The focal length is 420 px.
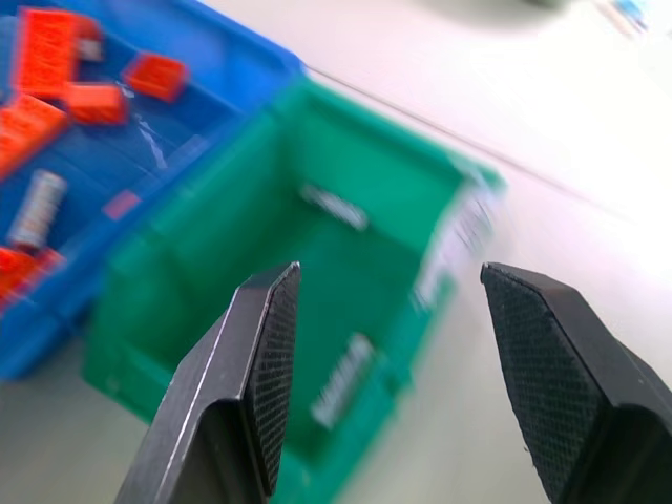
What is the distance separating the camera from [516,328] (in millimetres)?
83

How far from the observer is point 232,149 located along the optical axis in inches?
7.52

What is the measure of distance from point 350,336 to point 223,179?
0.10 meters

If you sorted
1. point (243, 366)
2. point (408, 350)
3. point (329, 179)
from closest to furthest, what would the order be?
point (243, 366) → point (408, 350) → point (329, 179)

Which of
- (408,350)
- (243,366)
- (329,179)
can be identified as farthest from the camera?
(329,179)

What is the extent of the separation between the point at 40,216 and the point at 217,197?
115 mm

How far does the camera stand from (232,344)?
6.5cm

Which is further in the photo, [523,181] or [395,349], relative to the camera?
[523,181]

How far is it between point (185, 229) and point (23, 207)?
0.428 ft

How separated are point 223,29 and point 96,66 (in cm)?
11.2

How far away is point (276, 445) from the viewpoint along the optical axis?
0.07 meters

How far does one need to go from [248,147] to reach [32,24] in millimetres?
210

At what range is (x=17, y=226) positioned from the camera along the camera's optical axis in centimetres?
22.9

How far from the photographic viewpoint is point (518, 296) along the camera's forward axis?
0.270 feet

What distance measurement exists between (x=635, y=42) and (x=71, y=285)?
0.56 metres

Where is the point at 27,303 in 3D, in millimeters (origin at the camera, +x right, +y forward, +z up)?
(-115, 155, -20)

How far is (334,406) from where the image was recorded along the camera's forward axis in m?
0.19

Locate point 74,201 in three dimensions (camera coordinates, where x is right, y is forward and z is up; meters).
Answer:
(-0.152, 0.242, 0.030)

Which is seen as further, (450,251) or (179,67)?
(179,67)

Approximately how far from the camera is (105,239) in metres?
0.17

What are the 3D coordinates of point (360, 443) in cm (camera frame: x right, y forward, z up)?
(1.1, 15.4, -7.2)

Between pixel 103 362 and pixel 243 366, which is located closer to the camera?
pixel 243 366

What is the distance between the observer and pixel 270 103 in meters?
0.21
